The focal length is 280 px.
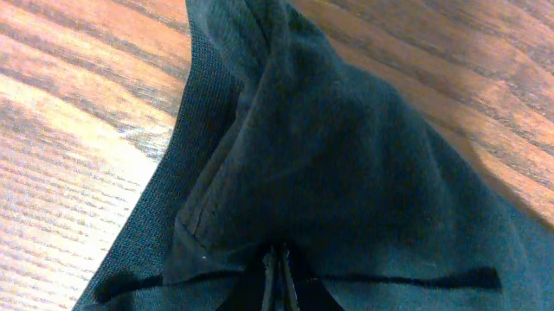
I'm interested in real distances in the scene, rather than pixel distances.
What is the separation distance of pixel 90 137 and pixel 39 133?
15 millimetres

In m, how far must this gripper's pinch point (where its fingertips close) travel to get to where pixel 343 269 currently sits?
0.024

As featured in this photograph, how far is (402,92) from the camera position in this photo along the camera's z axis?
9.0 cm

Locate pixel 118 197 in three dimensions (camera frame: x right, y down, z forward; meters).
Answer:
(-0.053, 0.014, 0.091)

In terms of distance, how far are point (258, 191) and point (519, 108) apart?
92 mm

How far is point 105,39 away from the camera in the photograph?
0.082 m

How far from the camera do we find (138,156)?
89mm

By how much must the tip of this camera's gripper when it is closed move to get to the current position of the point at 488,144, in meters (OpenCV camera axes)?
(0.073, -0.038, 0.000)

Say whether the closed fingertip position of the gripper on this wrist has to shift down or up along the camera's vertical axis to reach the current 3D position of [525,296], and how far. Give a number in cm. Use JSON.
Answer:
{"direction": "down", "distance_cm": 1.8}

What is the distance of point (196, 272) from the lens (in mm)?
91

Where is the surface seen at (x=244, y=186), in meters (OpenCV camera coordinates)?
(-0.011, 0.009, 0.086)

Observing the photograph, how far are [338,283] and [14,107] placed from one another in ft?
0.387

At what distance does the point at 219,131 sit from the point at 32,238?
2.86 inches

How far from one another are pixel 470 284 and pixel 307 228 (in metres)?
0.064

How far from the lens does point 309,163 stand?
88 mm

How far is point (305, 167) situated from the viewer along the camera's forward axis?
0.288 ft

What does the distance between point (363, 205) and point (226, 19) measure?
0.233 feet

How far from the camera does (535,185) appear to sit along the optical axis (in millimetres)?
99

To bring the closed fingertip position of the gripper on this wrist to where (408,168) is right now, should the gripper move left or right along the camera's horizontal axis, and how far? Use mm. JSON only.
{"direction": "right", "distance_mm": 42}

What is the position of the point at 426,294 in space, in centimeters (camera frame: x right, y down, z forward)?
(5.4, 5.0, 10.1)

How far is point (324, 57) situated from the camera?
0.083 metres

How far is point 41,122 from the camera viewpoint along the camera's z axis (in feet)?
0.281
